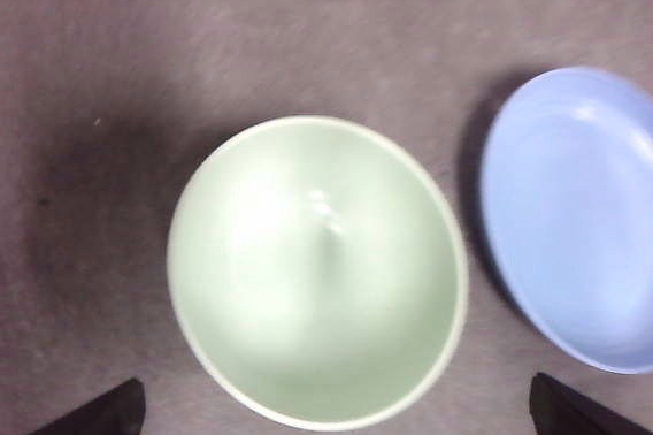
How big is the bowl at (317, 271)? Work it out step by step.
Physical size ≈ 13.7 cm
Edges: (316, 116), (316, 429)
Apparent size = 429 - 116 = 313 px
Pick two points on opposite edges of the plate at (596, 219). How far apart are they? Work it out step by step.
Physical size ≈ 19.6 cm
Edges: (588, 68), (588, 364)
Apparent size = 364 - 68 = 296 px
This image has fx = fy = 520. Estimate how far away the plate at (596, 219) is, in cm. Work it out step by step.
Depth = focal length × physical size / apparent size = 520 × 19.6 / 296 = 34.4 cm
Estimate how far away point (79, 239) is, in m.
0.243
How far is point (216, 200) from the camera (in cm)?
23.5
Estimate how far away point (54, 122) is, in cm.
24.7
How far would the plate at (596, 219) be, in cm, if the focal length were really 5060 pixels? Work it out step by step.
Depth = focal length × physical size / apparent size = 5060 × 19.6 / 296 = 335.1 cm
